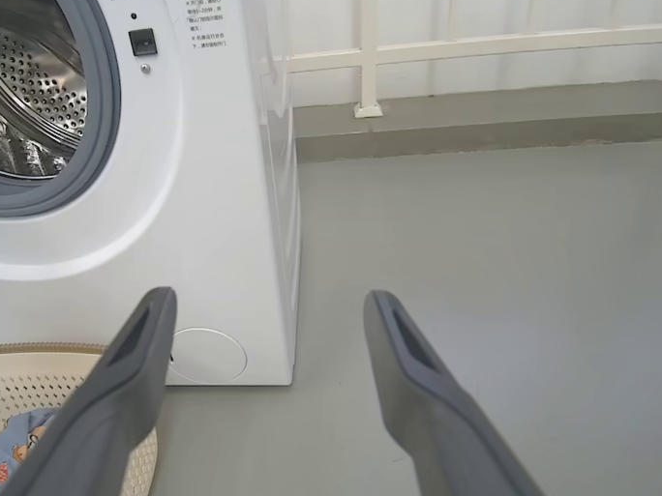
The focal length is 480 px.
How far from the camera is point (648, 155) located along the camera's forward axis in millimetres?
1137

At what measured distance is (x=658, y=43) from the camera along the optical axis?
119.9 centimetres

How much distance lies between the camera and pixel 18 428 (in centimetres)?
48.3

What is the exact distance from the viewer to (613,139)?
1.198 meters

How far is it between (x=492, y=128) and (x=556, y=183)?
21.1 centimetres

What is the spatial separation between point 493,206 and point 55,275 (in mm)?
795

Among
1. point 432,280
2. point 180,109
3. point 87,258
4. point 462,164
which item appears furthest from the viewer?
point 462,164

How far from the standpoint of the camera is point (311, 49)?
117.6 cm

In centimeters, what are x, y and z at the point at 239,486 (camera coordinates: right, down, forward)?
(-10.2, 26.4, 53.5)

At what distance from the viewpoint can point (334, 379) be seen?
0.654m

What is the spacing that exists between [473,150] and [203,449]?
935 millimetres

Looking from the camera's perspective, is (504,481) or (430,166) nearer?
(504,481)

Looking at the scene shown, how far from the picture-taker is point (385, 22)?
1.165 metres

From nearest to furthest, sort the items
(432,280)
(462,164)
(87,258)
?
(87,258) < (432,280) < (462,164)

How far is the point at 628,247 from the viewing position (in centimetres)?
86.8

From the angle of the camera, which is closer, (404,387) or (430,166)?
(404,387)

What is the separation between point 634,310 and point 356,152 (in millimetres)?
657

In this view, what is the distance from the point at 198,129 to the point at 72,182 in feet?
0.515

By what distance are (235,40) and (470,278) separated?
0.577 m

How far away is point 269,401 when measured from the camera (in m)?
0.625

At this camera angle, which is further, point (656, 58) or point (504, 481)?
point (656, 58)

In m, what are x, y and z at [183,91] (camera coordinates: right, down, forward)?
(-0.127, -0.135, 0.394)

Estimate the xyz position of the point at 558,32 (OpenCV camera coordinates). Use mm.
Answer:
(514, -494, 1157)
